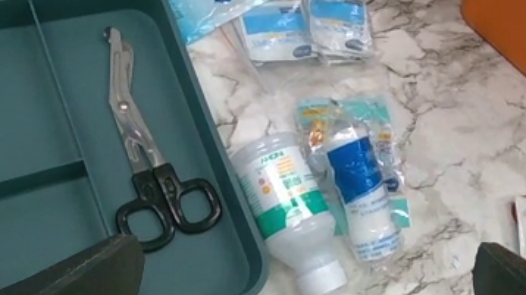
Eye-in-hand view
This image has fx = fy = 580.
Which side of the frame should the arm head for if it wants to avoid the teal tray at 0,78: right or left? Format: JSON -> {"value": "right"}
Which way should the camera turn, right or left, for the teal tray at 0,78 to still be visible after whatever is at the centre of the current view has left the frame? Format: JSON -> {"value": "left"}
